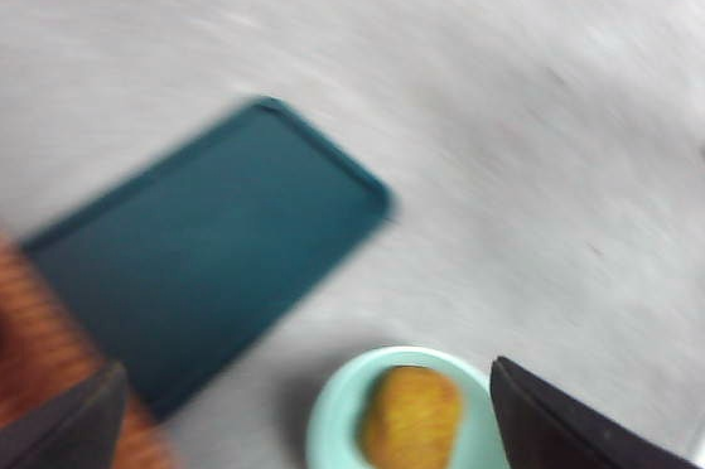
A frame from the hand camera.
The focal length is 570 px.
longest dimension the dark teal tray
Tell me briefly. It measures roughly 242 millimetres.
What's the z-distance of the wicker basket from the camera? Tell me briefly. Roughly 349 millimetres.
How far is the dark teal tray at x=213, y=251 located from the bowl at x=339, y=440? Tell me briefly. Best guess: 159 millimetres.
